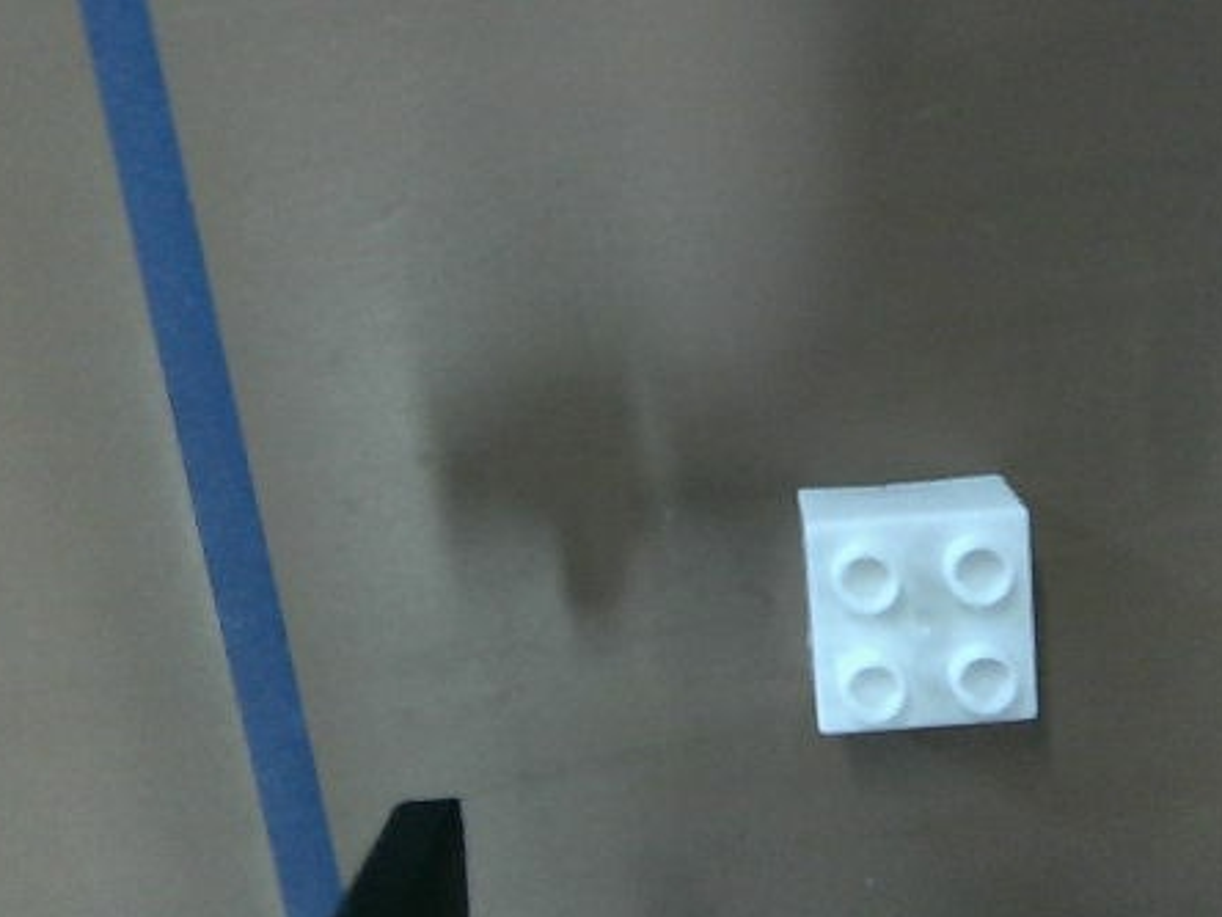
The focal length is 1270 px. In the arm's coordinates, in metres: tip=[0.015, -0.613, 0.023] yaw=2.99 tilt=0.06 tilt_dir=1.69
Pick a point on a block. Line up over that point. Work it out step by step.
Block: at (923, 604)
Where the gripper would land: (849, 751)
Error right in the image ≈ 0.010 m
Error up in the image ≈ 0.021 m
Image right, in the arm's axes = (cos(yaw), sin(yaw)) = (cos(2.99), sin(2.99)) = (-0.989, 0.151)
Image up, in the arm's axes = (-sin(yaw), cos(yaw)) = (-0.151, -0.989)
Move = error right × image right + error up × image up = 0.010 × (-0.989, 0.151) + 0.021 × (-0.151, -0.989) = (-0.013, -0.019) m
Goal = tip + move = (0.015, -0.613) + (-0.013, -0.019) = (0.002, -0.632) m
Distance to move = √((-0.013)² + (-0.019)²) = 0.023 m
Lined up before moving (within 0.02 m)? 0.023 ≥ 0.02, so no
